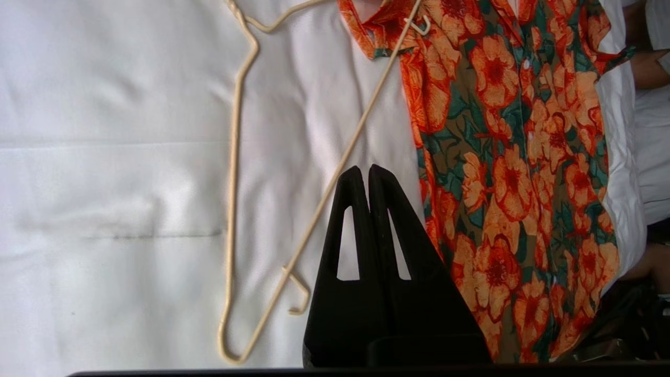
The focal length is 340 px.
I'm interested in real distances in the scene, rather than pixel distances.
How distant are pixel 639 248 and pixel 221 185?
3.035 feet

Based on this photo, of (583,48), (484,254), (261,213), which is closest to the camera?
(261,213)

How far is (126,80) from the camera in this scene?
201 millimetres

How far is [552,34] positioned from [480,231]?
378mm

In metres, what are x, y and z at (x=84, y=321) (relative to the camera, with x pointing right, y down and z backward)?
(-0.133, 0.068, -0.179)

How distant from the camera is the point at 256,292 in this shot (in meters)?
0.240

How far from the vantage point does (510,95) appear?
46.0 centimetres

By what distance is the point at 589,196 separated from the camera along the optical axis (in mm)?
581

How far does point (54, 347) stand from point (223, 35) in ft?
0.695

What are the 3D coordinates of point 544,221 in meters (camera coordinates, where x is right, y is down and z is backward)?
(0.311, 0.041, -0.495)

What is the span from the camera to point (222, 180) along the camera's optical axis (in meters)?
0.230

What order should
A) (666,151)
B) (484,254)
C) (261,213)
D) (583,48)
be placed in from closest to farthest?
(261,213) → (484,254) → (583,48) → (666,151)

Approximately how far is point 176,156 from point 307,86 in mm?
121

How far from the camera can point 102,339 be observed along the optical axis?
18.4 cm

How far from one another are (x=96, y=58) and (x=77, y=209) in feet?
0.284

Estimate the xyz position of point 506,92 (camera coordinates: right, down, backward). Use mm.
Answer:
(235, -138, -456)

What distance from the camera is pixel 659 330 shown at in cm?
59.9

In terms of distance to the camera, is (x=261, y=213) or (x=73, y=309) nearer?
(x=73, y=309)

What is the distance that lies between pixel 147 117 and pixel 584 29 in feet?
2.371

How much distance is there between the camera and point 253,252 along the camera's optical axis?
24.0 cm

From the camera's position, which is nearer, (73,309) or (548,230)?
(73,309)

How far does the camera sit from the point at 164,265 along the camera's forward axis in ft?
0.672

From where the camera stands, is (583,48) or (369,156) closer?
(369,156)
